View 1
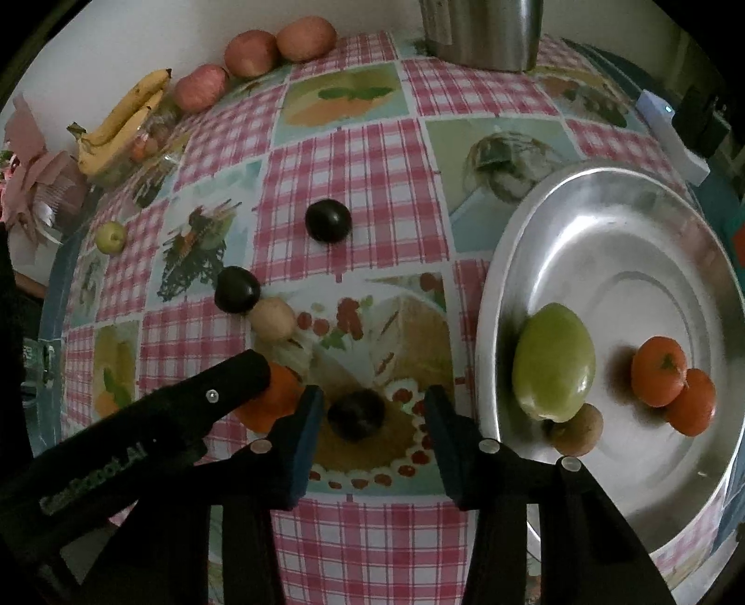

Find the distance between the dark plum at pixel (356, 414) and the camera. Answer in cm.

I'd say 11.8 cm.

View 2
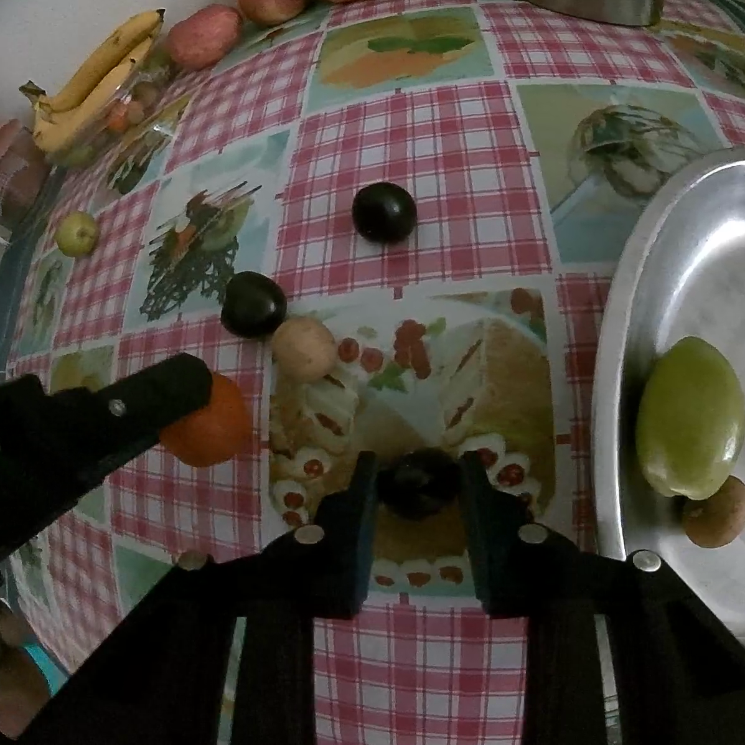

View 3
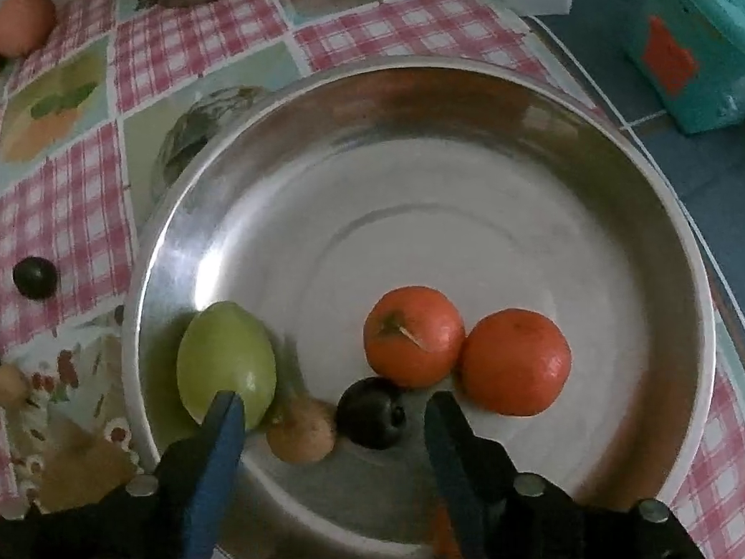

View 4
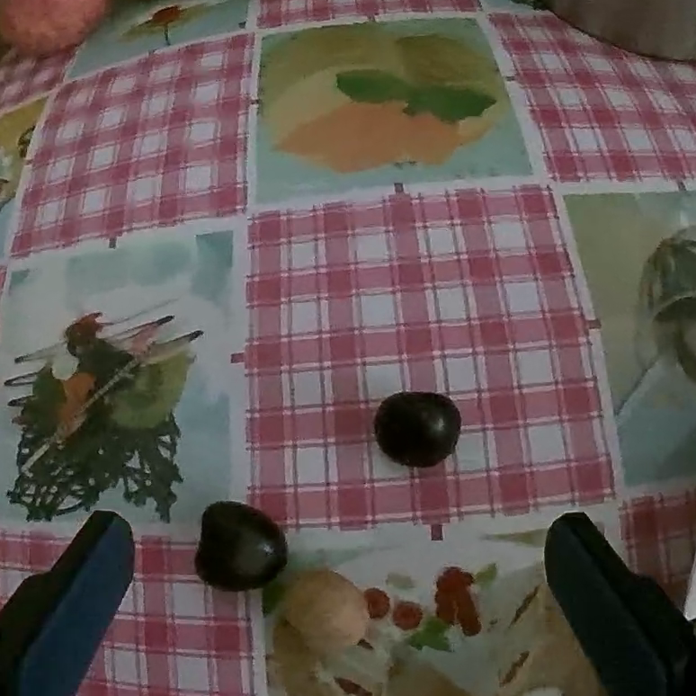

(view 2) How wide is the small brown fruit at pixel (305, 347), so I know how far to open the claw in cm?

2.6 cm wide.

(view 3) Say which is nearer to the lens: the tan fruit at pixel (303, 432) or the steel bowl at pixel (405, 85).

The tan fruit is nearer the lens.

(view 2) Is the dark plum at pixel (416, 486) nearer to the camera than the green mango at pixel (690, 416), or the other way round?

I'd say the green mango.

